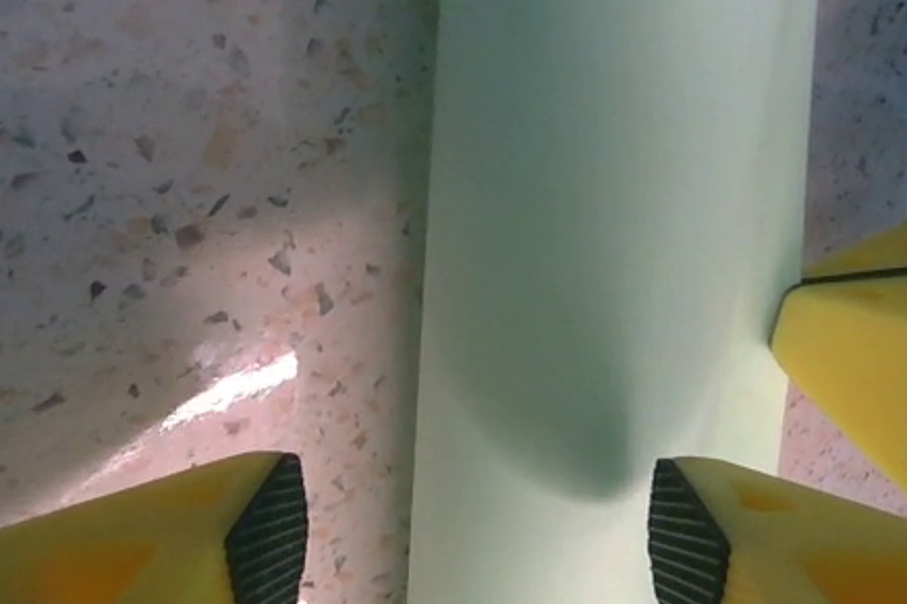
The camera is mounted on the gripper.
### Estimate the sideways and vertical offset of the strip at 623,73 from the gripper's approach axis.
16 millimetres right / 44 millimetres up

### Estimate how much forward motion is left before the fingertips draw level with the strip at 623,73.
18 millimetres

